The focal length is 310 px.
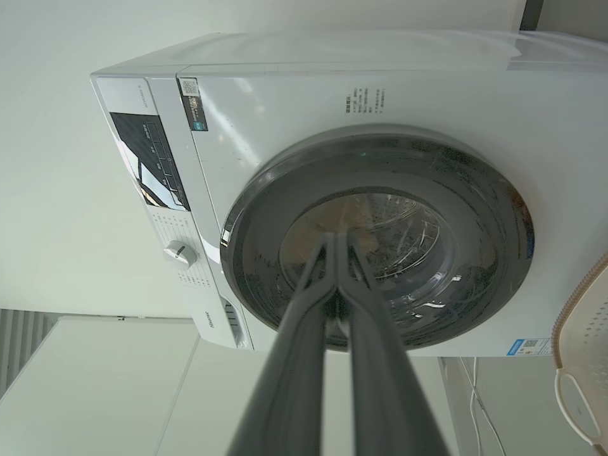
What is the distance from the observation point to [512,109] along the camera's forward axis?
35.5 cm

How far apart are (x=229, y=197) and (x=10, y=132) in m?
1.186

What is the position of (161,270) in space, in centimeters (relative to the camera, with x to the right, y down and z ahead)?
(-67.6, 20.2, 154.9)

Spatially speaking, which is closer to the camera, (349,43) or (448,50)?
(448,50)

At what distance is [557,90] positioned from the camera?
336 mm

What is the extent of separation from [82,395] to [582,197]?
2.014 metres

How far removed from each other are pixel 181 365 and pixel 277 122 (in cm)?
156.3

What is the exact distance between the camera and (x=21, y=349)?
2.042 m

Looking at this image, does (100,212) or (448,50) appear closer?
(448,50)

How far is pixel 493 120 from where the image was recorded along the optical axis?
1.201 ft

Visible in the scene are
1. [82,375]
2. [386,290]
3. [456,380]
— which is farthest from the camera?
[82,375]

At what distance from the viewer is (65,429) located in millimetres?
1414

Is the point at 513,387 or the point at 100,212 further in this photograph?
the point at 100,212

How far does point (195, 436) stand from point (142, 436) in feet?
0.762

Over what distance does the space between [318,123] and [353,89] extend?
60 millimetres

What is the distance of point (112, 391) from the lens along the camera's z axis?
153.7cm

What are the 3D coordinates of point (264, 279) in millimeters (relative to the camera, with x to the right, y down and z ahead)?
(-67, 88, 546)

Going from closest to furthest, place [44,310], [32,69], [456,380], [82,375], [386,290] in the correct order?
1. [386,290]
2. [32,69]
3. [456,380]
4. [82,375]
5. [44,310]

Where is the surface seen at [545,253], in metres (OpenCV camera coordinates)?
(0.405, 0.043, 0.484)

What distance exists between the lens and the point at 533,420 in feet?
2.600

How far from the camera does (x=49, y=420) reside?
4.737 feet

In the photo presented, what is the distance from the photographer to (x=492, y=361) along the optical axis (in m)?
1.052

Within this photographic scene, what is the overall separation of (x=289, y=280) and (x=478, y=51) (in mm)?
478
